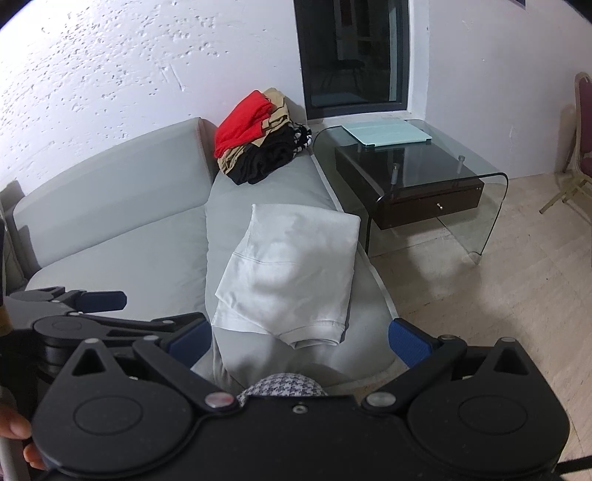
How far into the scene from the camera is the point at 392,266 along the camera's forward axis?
0.816 meters

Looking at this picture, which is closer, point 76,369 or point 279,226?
point 76,369

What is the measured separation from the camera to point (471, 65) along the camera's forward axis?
606 millimetres

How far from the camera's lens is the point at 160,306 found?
46.7 cm

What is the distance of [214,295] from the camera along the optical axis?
1.503 feet

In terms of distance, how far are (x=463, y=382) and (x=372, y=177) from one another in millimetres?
595

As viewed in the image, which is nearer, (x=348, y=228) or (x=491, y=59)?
(x=348, y=228)

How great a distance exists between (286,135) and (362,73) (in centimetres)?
41.3

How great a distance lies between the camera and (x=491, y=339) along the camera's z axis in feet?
1.908

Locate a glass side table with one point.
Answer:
(425,162)

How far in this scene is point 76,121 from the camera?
1.890 feet

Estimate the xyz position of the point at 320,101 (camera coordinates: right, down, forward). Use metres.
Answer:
(0.077, -0.467, 0.763)

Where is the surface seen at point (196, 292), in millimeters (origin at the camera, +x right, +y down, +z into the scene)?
(-184, 75, 485)

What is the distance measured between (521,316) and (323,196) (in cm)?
69.7

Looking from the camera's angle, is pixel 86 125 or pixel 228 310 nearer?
pixel 228 310

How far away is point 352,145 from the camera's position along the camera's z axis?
0.716 meters

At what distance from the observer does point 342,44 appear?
633 millimetres

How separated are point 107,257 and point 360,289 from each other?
2.088 feet
